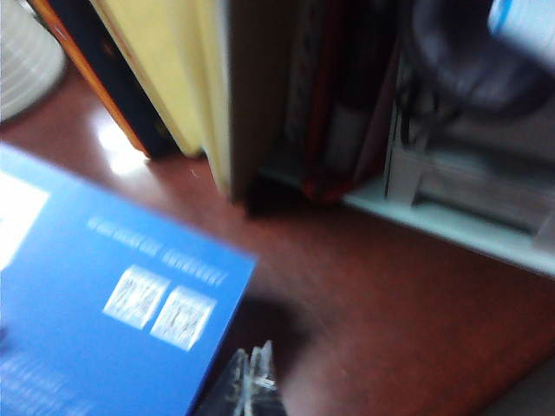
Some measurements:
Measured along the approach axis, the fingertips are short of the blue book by 72 mm.
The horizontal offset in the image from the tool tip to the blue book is 69 mm to the left.
